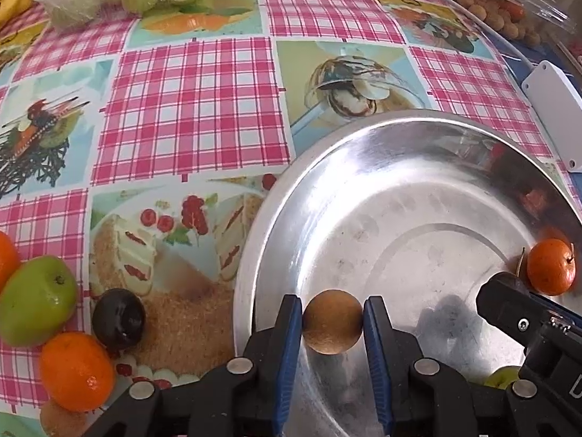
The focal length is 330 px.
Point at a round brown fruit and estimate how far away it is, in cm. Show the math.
Pixel: (332, 321)
Endpoints: (332, 289), (332, 355)
Span in the image = 355 - 289 = 66 px
Real span ≈ 2.7 cm
Distance from the camera = focal length · real span / span in the image = 330 · 2.7 / 66 = 13.5 cm
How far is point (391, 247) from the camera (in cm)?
18.0
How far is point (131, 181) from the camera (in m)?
0.162
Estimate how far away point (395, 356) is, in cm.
8.7
